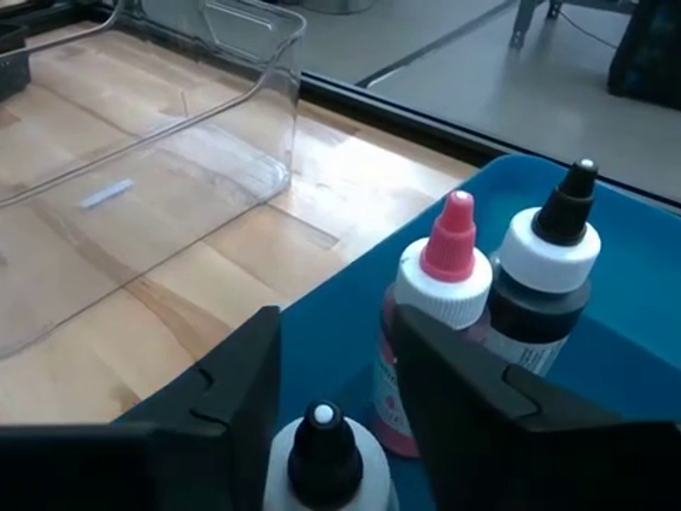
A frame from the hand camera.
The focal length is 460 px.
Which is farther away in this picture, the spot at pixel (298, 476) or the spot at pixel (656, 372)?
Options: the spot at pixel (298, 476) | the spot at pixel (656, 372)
the spot at pixel (656, 372)
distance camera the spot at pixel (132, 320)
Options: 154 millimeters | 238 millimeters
238 millimeters
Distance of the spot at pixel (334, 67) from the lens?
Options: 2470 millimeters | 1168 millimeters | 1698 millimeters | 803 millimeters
2470 millimeters
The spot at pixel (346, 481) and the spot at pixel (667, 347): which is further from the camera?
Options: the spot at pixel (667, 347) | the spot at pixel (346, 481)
the spot at pixel (667, 347)
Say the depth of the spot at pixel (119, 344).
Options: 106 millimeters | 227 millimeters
227 millimeters
